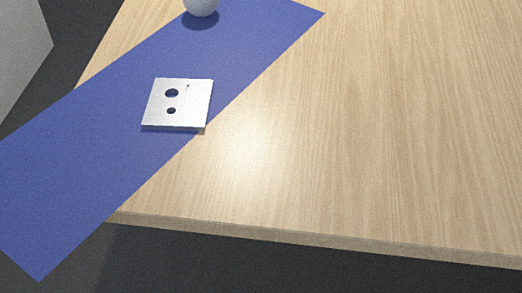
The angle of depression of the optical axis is 50°.
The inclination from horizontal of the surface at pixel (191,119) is 0°.
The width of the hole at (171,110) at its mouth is 1.4 cm.
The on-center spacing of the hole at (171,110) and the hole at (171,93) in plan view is 3.8 cm.
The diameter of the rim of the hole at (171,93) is 2.1 cm.
